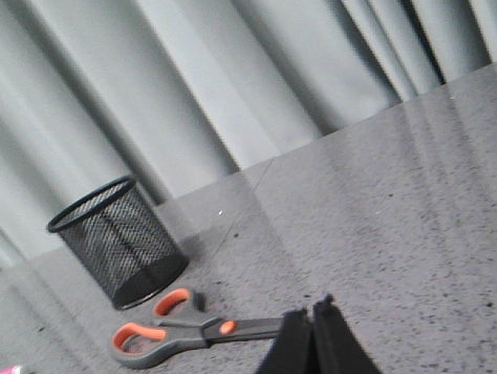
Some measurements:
In 3D, how far are the fingertips from the scissors? Give it in centimetres.
Answer: approximately 27.1 centimeters
